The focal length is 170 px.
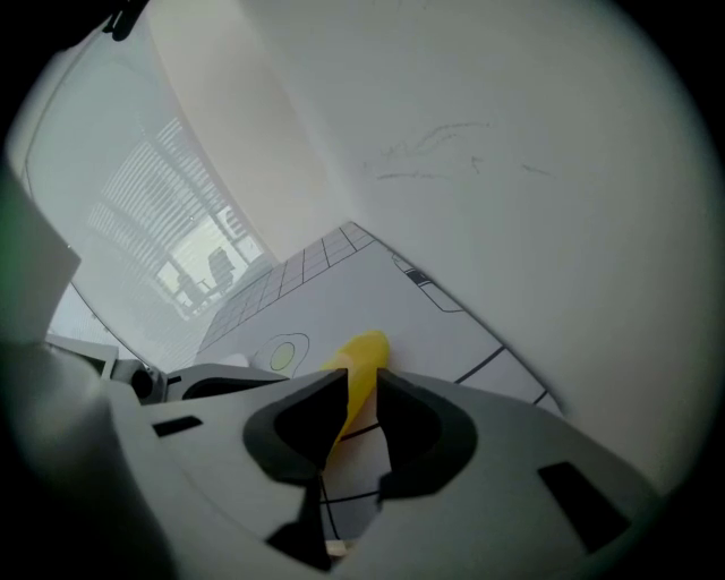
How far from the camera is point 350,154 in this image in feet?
0.73

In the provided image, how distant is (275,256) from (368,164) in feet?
1.45

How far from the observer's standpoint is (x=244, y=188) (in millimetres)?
393

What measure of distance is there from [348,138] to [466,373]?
305 millimetres

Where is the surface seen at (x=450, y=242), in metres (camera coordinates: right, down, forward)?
(0.077, -0.039, 0.136)

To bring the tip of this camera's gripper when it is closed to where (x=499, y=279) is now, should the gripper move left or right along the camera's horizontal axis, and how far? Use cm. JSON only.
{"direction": "right", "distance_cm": 10.3}

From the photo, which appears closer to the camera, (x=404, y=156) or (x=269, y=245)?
(x=404, y=156)

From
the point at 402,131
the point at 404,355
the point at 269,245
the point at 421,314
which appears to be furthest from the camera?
the point at 269,245

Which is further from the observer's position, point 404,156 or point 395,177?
point 395,177

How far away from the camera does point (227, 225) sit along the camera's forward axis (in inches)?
17.27

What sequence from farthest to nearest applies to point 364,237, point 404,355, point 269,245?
point 269,245 → point 364,237 → point 404,355

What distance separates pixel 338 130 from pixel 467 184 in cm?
23.3

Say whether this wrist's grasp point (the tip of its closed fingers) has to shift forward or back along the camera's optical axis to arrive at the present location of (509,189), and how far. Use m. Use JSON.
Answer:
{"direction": "back", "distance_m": 0.044}

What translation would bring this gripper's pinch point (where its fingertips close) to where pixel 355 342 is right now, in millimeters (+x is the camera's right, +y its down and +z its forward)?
(2, -5, 37)

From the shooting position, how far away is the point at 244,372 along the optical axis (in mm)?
125

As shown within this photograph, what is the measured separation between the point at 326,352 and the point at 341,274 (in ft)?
0.51

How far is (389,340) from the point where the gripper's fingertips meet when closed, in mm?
77

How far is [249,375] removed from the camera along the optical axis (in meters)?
0.12

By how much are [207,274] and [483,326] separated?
749mm

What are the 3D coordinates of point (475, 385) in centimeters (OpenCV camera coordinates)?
(8.9, 7.7, 10.8)

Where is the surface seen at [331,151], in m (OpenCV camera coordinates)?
(-0.061, -0.279, 0.293)

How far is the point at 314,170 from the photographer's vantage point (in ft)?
1.41

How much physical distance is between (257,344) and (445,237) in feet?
1.06

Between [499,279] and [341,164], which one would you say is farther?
[341,164]

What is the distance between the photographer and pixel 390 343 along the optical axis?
6.73 inches

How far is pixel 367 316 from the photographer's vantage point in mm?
212

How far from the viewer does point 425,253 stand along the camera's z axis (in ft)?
0.62
